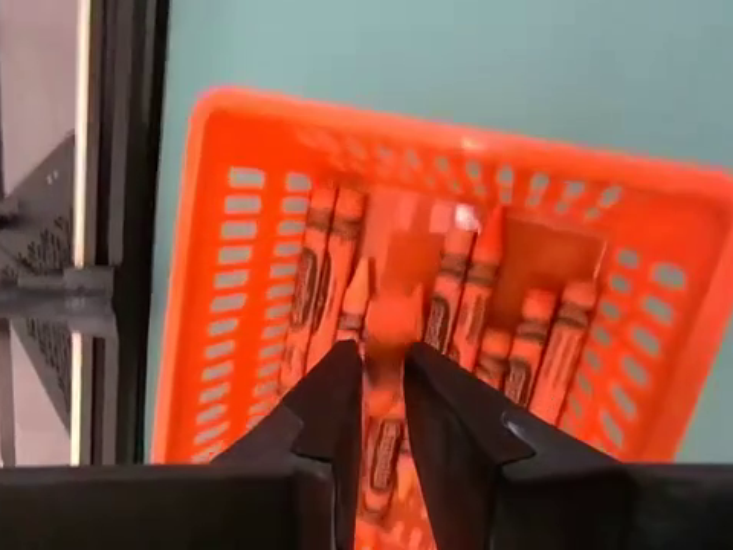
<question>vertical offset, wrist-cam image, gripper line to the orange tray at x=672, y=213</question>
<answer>Nudge it 3.6cm up.</answer>
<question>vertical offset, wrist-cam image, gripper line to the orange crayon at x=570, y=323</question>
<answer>Nudge it 0.1cm up.</answer>
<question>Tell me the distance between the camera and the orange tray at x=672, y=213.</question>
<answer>The orange tray at x=672, y=213 sits about 9.1cm away.</answer>
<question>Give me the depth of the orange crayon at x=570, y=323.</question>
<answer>About 12.8cm.</answer>
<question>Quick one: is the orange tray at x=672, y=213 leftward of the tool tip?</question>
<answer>No.</answer>
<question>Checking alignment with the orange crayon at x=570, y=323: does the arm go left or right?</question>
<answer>My answer: right.</answer>
